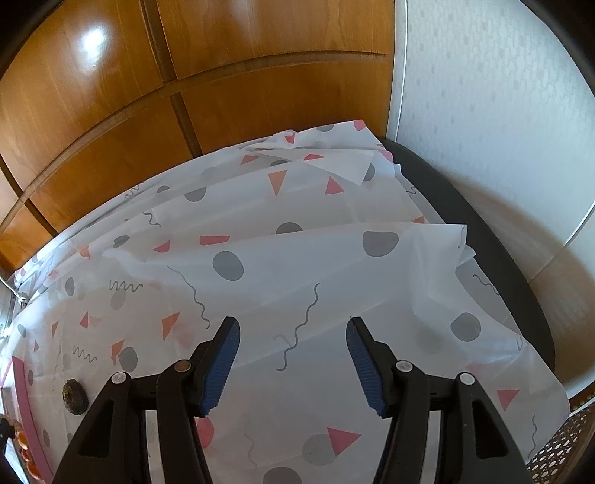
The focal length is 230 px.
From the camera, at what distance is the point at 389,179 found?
0.951ft

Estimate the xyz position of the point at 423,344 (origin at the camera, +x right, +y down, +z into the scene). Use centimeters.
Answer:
(11.8, 7.6, 17.2)

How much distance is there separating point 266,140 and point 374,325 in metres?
0.322

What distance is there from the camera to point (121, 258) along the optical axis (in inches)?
9.69

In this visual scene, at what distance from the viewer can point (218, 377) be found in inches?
3.10

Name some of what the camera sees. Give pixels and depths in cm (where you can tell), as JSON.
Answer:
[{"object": "patterned cloth", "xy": [297, 260], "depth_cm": 19.6}, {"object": "dark fruit", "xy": [74, 396]}]

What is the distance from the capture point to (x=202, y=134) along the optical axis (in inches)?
12.20

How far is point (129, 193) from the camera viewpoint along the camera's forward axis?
1.033 feet

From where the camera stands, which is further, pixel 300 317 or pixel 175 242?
pixel 175 242

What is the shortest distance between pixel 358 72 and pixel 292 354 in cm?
44.1

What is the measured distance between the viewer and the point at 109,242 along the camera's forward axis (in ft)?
0.825

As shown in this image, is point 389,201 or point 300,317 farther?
point 389,201

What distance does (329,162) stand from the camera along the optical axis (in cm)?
27.5

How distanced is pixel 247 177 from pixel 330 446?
0.297 meters

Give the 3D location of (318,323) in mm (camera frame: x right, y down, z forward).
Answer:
(23, 55, 193)

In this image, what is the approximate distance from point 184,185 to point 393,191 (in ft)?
1.023

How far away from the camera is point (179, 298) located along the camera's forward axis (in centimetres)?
22.3

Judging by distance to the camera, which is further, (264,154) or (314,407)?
(264,154)
